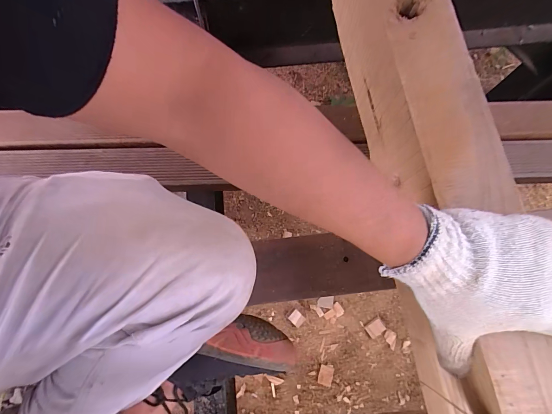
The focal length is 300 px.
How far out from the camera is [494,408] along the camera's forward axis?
25.8 cm

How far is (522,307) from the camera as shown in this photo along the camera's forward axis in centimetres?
23.1

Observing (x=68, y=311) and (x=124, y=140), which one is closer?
(x=68, y=311)

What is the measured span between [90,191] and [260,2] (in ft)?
1.71

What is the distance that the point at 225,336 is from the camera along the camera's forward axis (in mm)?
410

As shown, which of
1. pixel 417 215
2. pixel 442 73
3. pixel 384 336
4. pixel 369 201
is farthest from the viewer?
pixel 384 336

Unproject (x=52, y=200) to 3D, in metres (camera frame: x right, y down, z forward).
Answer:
(-0.229, -0.007, 0.310)

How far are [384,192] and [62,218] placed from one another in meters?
0.30

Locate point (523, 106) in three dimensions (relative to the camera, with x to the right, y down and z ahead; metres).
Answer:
(0.454, -0.184, 0.557)

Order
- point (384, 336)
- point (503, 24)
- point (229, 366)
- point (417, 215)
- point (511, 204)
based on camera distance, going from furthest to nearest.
point (384, 336), point (503, 24), point (229, 366), point (511, 204), point (417, 215)

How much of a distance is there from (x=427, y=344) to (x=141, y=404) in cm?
123.4

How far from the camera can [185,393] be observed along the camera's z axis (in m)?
0.41

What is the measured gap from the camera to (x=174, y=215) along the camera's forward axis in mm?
317

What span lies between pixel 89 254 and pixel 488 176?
39.4 cm

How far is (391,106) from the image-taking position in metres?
0.35

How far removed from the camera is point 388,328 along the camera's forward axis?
4.233 ft

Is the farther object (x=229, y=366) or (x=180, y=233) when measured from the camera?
(x=229, y=366)

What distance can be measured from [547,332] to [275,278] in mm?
287

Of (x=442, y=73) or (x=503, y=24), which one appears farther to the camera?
(x=503, y=24)

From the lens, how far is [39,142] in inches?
20.20

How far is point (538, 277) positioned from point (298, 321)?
1.12m

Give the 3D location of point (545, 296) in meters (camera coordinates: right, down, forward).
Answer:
(0.206, 0.069, 0.231)

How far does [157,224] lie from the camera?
0.994 ft
